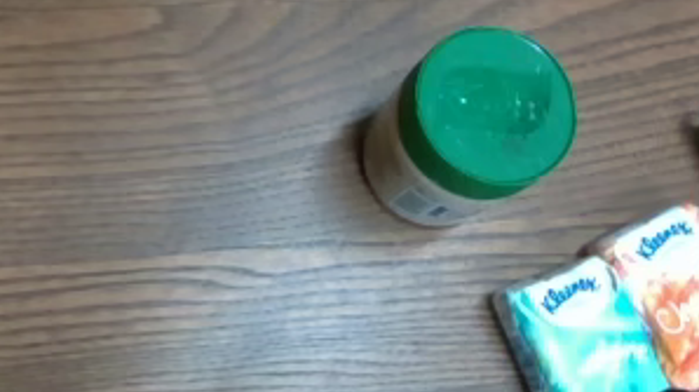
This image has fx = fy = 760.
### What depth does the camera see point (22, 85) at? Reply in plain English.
The estimated depth of point (22, 85) from the camera is 13.4 inches.

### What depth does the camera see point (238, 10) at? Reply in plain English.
The estimated depth of point (238, 10) from the camera is 14.7 inches.

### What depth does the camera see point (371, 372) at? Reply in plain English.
The estimated depth of point (371, 372) from the camera is 13.7 inches.

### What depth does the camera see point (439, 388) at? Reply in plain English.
The estimated depth of point (439, 388) from the camera is 13.9 inches.

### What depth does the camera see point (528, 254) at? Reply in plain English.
The estimated depth of point (528, 254) from the camera is 14.8 inches.

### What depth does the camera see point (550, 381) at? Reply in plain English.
The estimated depth of point (550, 381) from the camera is 13.3 inches.

